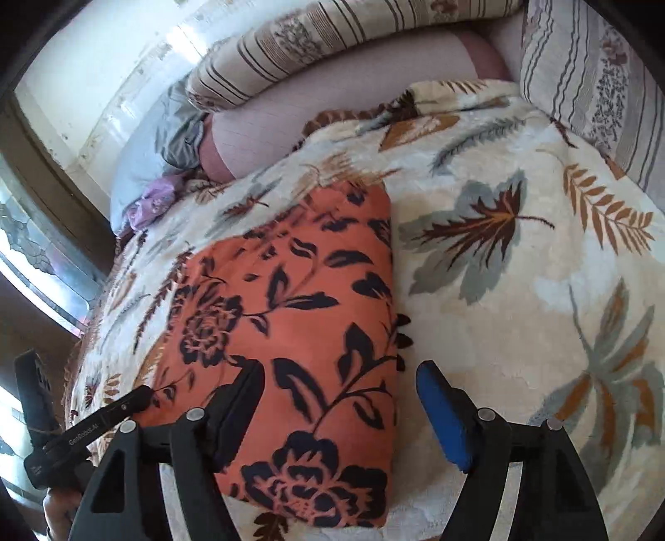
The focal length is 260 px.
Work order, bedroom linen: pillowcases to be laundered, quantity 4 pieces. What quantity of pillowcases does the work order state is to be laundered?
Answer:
4 pieces
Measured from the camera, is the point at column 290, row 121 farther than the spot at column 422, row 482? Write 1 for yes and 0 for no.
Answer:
1
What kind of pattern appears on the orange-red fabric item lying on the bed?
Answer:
Dark flowers and leaves
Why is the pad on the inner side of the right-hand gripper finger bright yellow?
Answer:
The pad on that finger is blue, not yellow.
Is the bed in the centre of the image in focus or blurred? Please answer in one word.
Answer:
Focused
